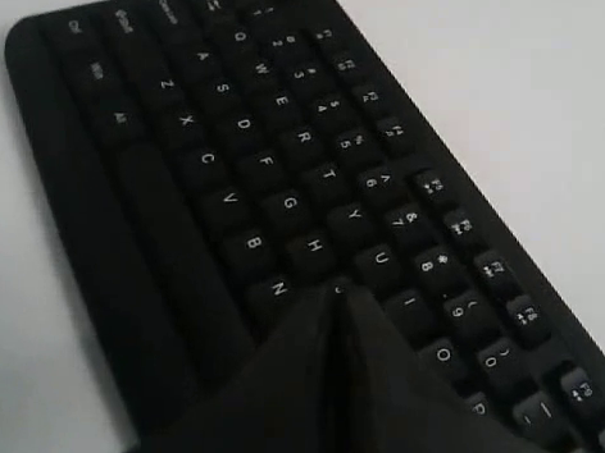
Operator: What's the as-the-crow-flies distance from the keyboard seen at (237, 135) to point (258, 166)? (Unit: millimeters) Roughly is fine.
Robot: About 16 millimeters.
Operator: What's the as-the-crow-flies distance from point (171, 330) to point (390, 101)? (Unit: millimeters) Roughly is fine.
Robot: About 131 millimeters.
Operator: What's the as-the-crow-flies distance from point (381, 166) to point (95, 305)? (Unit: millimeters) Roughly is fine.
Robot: About 114 millimeters.
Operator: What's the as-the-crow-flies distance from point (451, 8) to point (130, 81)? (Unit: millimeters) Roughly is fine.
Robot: About 181 millimeters.
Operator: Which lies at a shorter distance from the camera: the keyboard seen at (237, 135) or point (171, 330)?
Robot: Point (171, 330).
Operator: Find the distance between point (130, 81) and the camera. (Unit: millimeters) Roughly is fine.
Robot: About 245 millimeters from the camera.
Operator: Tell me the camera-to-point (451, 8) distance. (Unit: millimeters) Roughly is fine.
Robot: I'd estimate 331 millimeters.
